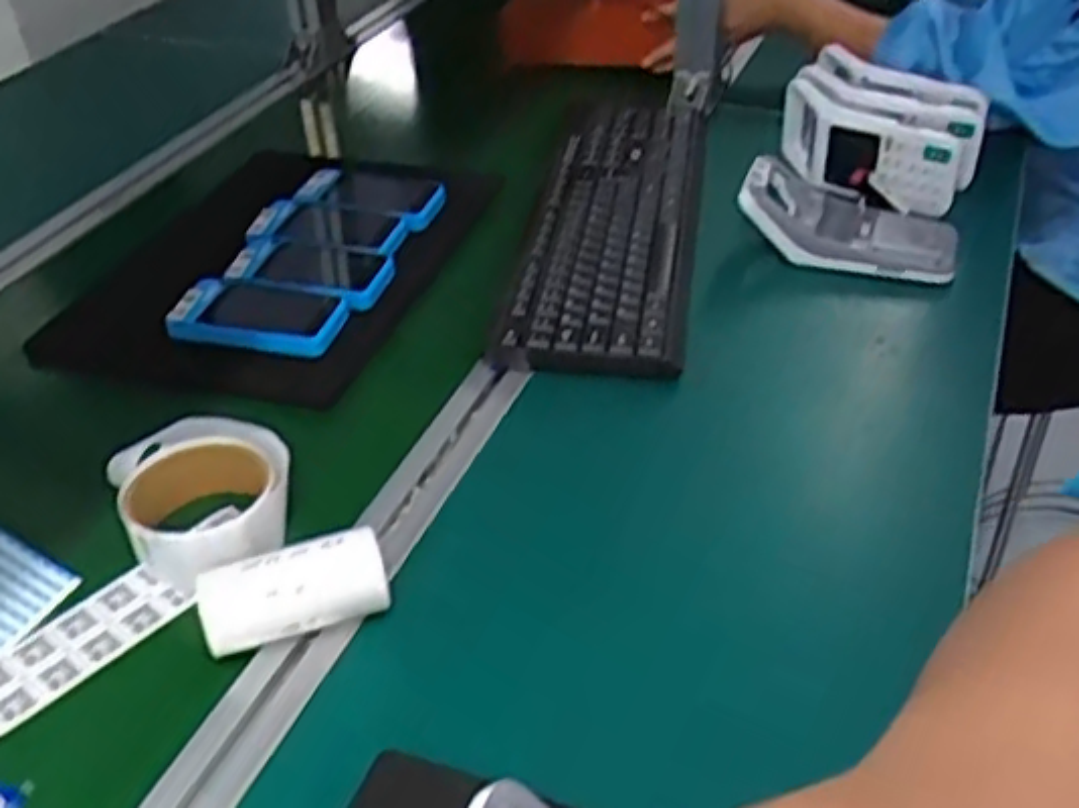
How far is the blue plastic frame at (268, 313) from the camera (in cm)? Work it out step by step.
Opposite edges: (173, 307), (340, 332)
Physical size: about 12.2 cm
Size in pixels = sqrt((340 - 173)^2 + (332 - 307)^2) = 169 px
Focal length: about 1120 px
Distance from the camera = focal length * physical size / size in pixels = 1120 * 12.2 / 169 = 80.9 cm
